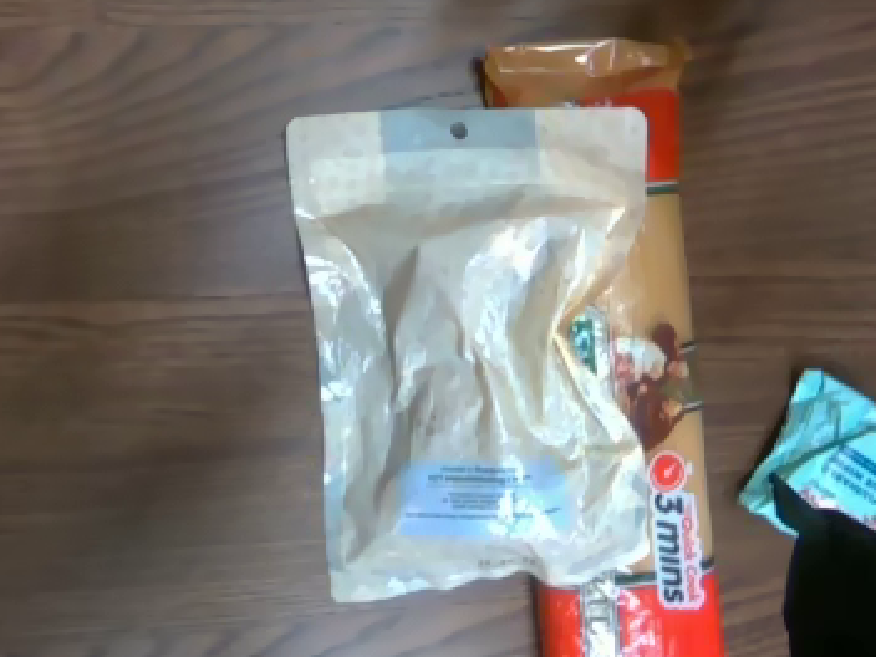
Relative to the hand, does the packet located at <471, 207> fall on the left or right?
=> I'm going with right.
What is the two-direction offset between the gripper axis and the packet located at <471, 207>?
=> It's 2.1 in to the right and 2.3 in down in the gripper's frame.
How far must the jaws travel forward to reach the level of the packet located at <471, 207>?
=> 10.2 in more.
